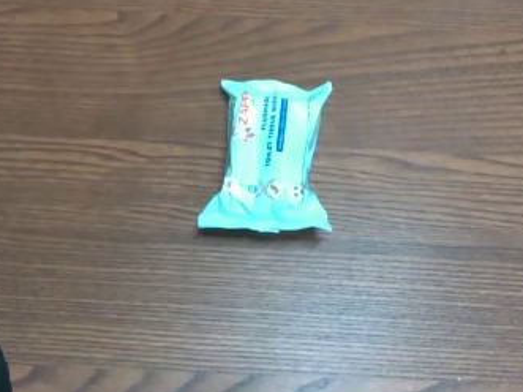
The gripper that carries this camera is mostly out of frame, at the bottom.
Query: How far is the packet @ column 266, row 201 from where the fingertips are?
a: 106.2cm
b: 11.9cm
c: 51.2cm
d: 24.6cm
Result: d: 24.6cm
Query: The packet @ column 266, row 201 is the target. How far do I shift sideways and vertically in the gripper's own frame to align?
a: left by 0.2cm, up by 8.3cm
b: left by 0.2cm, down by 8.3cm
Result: b: left by 0.2cm, down by 8.3cm
